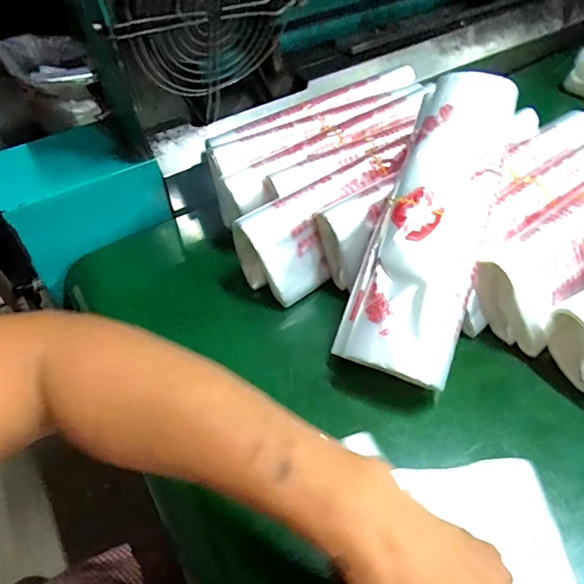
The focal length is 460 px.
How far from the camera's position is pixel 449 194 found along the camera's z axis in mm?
411

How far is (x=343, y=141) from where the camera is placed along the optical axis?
0.52 m

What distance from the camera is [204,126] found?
0.55m

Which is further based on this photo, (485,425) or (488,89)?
(488,89)

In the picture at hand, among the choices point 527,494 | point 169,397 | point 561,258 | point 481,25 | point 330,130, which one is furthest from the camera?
point 481,25

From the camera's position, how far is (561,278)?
1.367 ft

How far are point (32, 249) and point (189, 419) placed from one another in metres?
0.39

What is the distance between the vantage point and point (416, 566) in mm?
207

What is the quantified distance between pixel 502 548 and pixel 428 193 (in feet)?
0.90

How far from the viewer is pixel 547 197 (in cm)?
46.7

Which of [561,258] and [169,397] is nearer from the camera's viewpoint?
[169,397]

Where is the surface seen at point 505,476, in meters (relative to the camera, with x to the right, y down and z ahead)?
(0.147, 0.126, 0.317)

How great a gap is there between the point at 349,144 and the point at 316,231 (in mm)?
121

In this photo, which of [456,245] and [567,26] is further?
[567,26]

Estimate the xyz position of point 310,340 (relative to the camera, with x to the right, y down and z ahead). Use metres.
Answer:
(0.018, 0.046, 0.442)

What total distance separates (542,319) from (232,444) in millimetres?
315

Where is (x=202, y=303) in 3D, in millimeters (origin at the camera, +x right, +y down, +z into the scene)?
(-96, 12, 491)

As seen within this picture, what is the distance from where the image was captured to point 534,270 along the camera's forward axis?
1.351ft

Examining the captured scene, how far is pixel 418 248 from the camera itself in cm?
39.6

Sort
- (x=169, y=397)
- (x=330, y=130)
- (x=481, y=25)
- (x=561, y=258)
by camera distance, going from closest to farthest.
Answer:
(x=169, y=397) < (x=561, y=258) < (x=330, y=130) < (x=481, y=25)

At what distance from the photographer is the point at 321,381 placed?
0.42 metres

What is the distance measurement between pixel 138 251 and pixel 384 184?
310 mm

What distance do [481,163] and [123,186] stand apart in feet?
1.23
